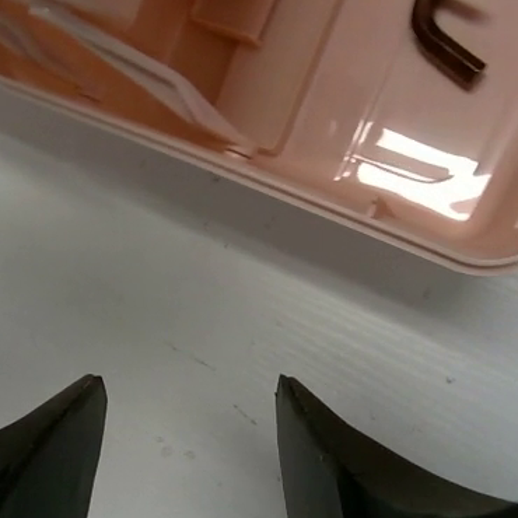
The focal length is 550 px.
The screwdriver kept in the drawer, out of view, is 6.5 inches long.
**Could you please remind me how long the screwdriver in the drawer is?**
The screwdriver in the drawer is 6.5 inches long.

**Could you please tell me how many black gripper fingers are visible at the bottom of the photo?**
Two fingers

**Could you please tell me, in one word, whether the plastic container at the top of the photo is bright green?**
No

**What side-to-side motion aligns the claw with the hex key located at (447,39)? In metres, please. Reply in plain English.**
Roughly 0.107 m right.

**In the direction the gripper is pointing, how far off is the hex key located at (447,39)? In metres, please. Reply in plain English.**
0.165 m ahead.

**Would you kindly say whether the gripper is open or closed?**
Open

